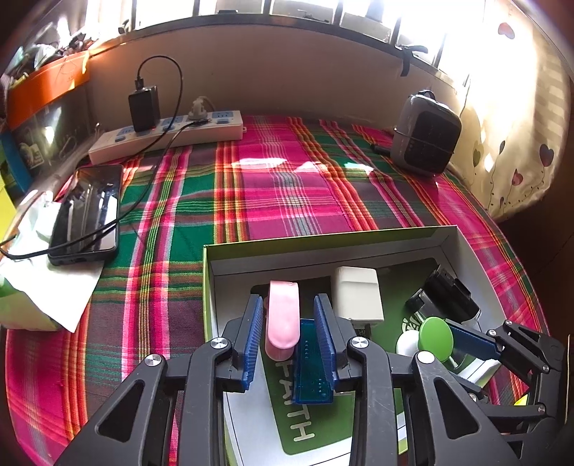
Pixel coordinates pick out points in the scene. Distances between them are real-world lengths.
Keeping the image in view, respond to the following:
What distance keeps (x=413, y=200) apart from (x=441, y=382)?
0.27m

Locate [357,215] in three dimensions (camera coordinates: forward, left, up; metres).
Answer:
(0.224, -0.075, 0.030)

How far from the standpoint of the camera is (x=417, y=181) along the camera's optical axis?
0.31 metres

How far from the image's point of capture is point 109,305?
125mm

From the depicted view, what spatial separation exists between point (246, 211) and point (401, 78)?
49.3cm

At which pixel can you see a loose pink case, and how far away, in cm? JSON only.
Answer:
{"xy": [283, 319], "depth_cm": 11.9}

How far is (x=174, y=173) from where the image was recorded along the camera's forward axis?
23.1cm

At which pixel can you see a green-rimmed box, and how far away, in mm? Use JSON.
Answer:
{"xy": [206, 272], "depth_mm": 124}

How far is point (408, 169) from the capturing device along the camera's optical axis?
31.4 centimetres

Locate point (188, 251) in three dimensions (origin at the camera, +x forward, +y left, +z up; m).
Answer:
(0.165, 0.079, -0.006)

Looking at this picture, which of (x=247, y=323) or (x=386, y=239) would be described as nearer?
(x=247, y=323)

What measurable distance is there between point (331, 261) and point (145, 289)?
5.72 inches

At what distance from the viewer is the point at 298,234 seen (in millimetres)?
195

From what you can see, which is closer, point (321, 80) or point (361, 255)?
point (361, 255)

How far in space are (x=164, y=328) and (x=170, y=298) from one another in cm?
2.2

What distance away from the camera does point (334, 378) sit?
0.07 m

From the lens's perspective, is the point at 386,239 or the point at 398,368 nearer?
the point at 398,368

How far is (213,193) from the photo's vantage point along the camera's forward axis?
209 millimetres

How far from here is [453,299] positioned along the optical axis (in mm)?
148
